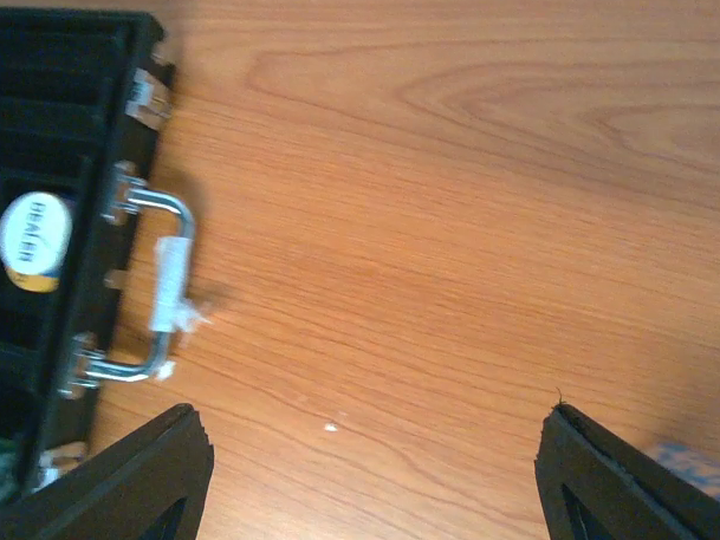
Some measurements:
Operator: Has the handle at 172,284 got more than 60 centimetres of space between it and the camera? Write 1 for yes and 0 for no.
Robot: 0
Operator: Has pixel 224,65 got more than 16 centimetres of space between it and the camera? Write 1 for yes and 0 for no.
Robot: 1
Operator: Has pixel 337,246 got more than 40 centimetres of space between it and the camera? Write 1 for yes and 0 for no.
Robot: 0
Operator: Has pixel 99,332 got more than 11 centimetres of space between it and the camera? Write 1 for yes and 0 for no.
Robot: 1
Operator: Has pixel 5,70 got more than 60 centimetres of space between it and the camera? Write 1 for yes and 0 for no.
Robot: 0
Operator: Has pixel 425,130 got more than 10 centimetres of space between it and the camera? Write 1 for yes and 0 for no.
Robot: 1
